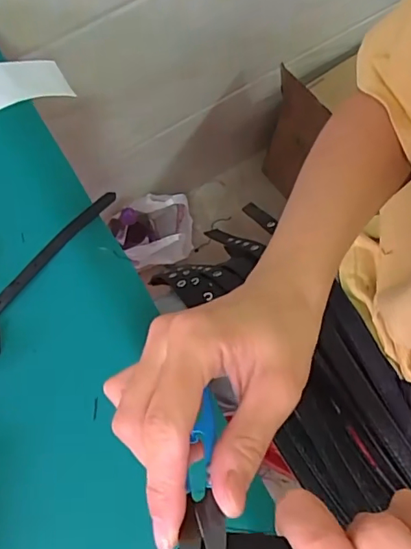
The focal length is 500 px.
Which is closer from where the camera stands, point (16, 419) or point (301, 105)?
point (16, 419)

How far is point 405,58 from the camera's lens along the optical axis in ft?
1.125

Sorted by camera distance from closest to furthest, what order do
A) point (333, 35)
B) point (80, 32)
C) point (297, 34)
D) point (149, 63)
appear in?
point (80, 32) → point (149, 63) → point (297, 34) → point (333, 35)

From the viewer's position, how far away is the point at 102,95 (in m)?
0.721

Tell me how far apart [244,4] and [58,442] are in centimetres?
69.4

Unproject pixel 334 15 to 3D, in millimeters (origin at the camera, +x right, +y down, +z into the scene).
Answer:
(238, -481, 957)

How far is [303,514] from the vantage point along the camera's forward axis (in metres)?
0.182

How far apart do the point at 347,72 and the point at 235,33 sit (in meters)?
0.317

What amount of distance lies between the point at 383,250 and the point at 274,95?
2.314 feet

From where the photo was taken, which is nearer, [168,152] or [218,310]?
[218,310]

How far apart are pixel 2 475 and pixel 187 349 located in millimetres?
234

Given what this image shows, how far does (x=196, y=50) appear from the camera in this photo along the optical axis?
0.807 meters

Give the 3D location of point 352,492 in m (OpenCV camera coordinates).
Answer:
(0.131, 0.194, 0.459)

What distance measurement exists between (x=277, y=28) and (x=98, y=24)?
376 mm

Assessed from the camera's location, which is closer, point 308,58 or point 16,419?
point 16,419

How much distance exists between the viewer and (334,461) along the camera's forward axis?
1.545ft

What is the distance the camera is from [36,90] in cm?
47.2

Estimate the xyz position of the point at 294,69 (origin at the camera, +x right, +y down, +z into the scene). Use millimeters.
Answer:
(177, -412, 1032)

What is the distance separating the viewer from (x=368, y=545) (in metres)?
0.164

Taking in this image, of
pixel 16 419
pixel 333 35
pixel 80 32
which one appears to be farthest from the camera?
pixel 333 35

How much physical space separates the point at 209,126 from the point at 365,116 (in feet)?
2.253

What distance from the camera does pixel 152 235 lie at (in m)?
1.040

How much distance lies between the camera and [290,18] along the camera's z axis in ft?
2.863
